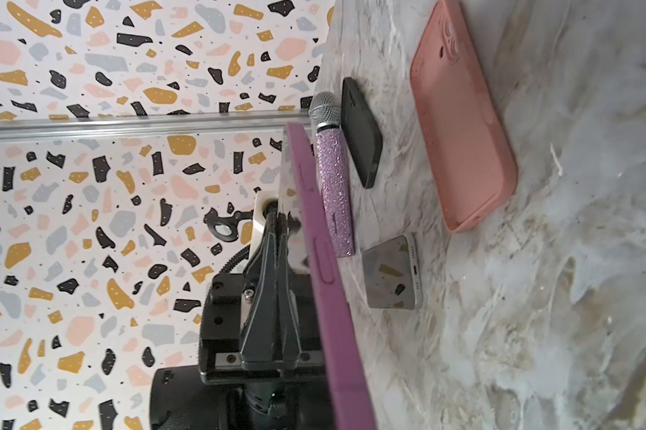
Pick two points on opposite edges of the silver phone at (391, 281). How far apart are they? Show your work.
Actual size ≈ 7.2 cm
Edges: (387, 239), (394, 308)
Apparent size = √((394 - 387)² + (308 - 239)²) = 69 px
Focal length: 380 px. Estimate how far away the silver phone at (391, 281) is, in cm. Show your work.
Distance = focal length × actual size / apparent size = 380 × 7.2 / 69 = 39.7 cm
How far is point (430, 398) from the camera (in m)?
0.356
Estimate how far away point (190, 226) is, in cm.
86.0
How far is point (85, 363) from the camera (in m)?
0.790
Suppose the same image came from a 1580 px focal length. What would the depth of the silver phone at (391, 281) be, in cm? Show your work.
Distance = focal length × actual size / apparent size = 1580 × 7.2 / 69 = 164.9 cm
